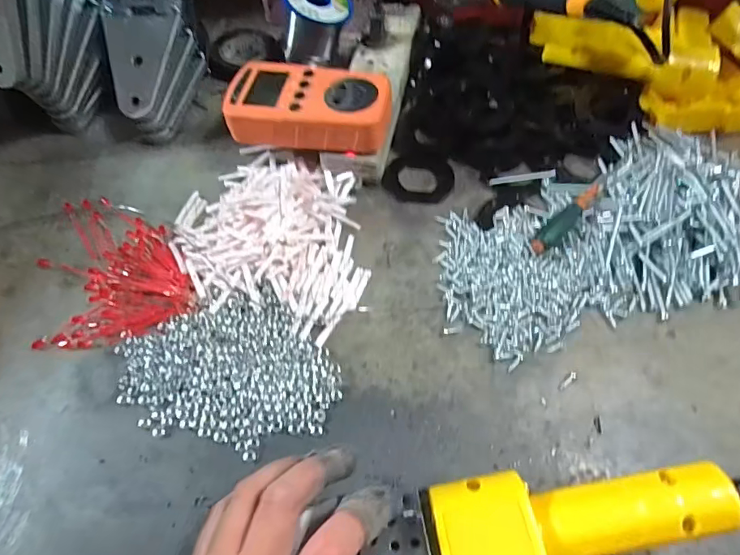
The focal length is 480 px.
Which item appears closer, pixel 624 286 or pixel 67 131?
pixel 624 286

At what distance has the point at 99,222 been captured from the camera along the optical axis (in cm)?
38.5

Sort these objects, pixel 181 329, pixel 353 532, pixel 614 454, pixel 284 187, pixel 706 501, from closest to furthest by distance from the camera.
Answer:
pixel 353 532, pixel 706 501, pixel 614 454, pixel 181 329, pixel 284 187

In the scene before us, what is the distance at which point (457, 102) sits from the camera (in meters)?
0.434

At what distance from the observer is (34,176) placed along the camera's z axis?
1.324ft

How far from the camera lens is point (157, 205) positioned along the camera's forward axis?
391 millimetres

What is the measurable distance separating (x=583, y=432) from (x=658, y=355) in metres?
0.082

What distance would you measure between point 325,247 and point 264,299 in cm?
6.3

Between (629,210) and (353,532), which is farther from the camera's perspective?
(629,210)

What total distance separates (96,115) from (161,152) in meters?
0.075

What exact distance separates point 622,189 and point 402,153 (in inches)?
7.16

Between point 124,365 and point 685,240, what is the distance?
414 millimetres

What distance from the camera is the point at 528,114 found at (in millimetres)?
431

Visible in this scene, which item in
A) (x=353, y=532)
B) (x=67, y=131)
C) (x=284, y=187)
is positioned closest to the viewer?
(x=353, y=532)

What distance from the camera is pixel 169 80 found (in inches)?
16.26

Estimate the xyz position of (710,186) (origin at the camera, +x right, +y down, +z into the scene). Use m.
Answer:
(0.260, -0.070, 0.365)

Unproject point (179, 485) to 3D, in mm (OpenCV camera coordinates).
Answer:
(-114, 125, 287)

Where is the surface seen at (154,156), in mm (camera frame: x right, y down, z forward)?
(-192, -108, 427)

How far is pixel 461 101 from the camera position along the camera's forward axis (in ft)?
1.423

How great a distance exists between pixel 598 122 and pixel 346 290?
265mm

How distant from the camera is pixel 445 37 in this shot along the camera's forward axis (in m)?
0.467

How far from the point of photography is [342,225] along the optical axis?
381mm

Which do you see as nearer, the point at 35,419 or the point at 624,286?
the point at 35,419
